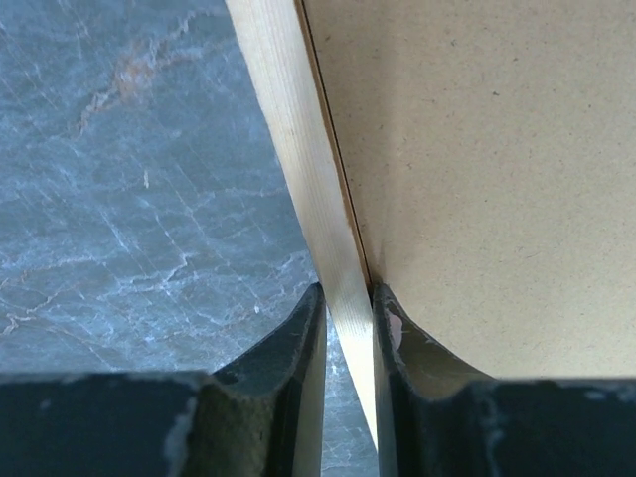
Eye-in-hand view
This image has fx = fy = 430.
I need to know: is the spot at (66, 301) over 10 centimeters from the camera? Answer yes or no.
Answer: yes
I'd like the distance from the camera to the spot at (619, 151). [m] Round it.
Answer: about 0.12 meters
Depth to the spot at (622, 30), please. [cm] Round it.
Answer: about 11 centimeters
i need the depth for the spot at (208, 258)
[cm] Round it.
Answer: about 18 centimeters
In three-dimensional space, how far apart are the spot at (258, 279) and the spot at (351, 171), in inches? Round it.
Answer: about 3 inches
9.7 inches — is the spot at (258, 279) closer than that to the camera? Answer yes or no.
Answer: yes
